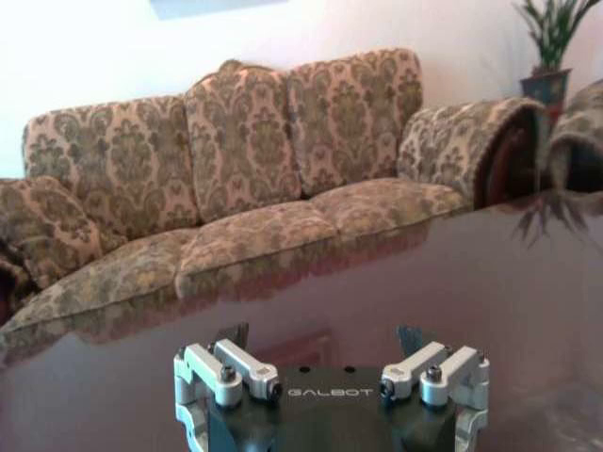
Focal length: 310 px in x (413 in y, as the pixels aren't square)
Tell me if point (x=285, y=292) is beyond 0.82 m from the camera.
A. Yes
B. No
B

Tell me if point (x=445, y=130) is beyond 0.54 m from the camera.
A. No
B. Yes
B

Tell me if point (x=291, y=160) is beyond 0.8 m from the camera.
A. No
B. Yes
B

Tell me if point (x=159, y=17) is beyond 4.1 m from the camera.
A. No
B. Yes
A

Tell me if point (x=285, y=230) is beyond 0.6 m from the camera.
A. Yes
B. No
A

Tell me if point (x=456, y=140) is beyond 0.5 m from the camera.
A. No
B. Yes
B

